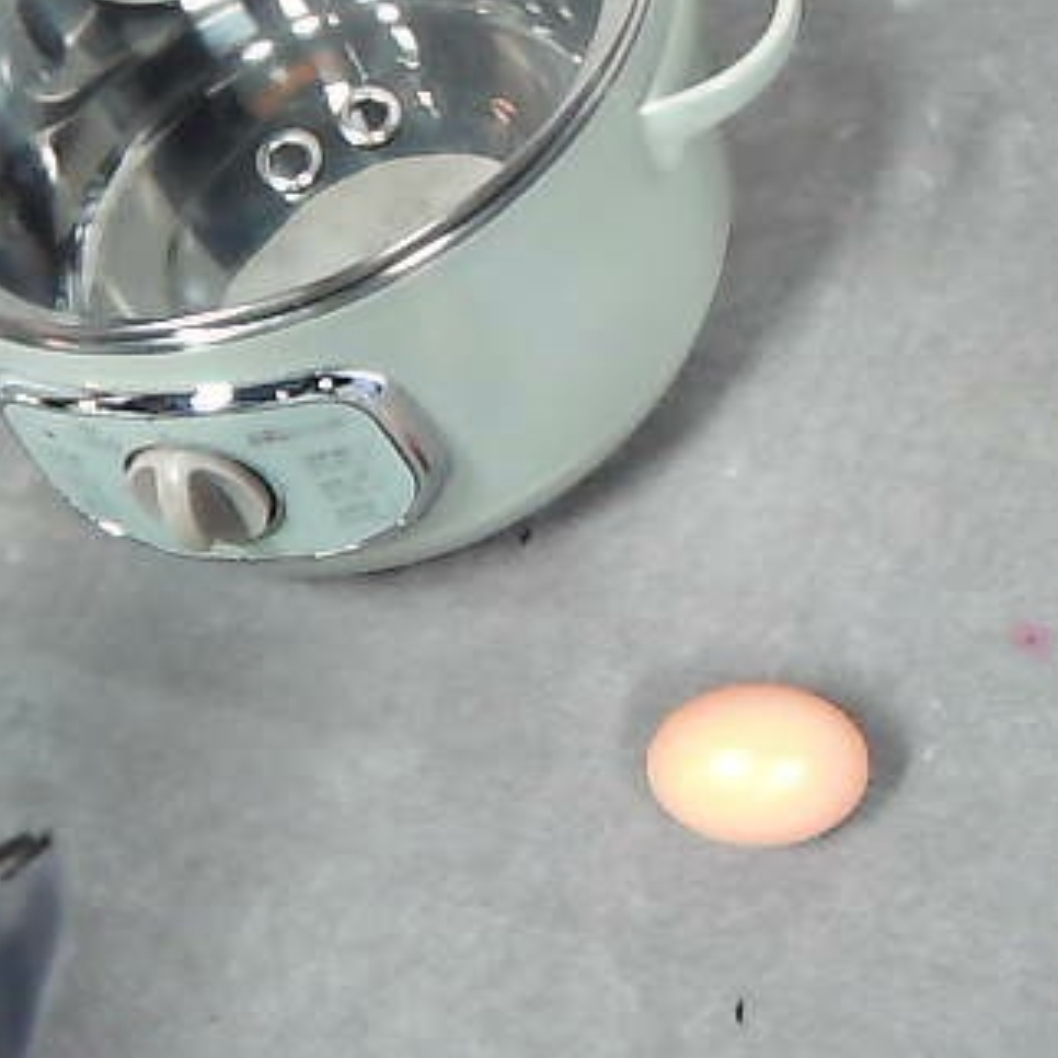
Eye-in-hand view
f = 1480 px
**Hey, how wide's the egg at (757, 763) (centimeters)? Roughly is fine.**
6 centimeters

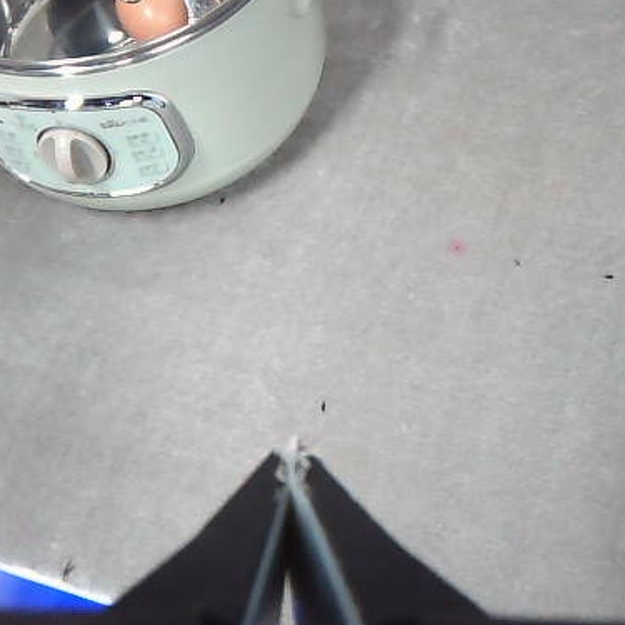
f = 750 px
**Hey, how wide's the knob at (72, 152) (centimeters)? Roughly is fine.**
4 centimeters

